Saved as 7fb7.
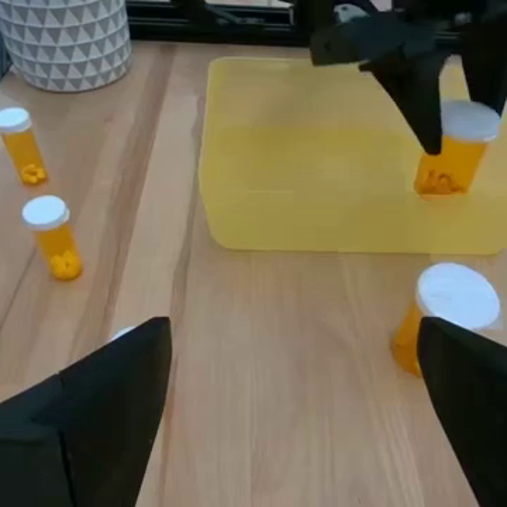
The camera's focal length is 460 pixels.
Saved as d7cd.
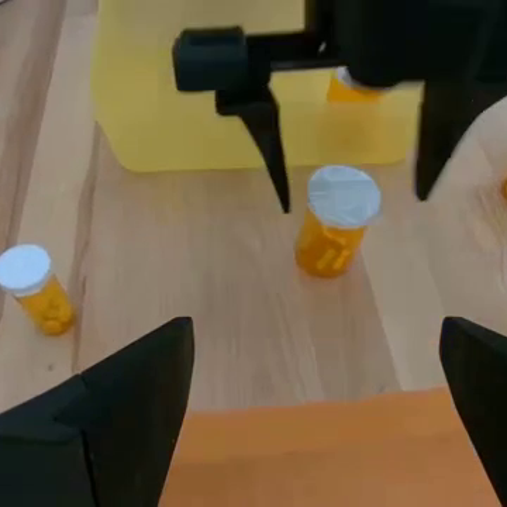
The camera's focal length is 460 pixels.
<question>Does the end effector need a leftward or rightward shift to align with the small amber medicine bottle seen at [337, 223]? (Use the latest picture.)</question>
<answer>Right, I think.</answer>
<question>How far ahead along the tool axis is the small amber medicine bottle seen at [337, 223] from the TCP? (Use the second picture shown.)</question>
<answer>Approximately 5.9 inches.</answer>
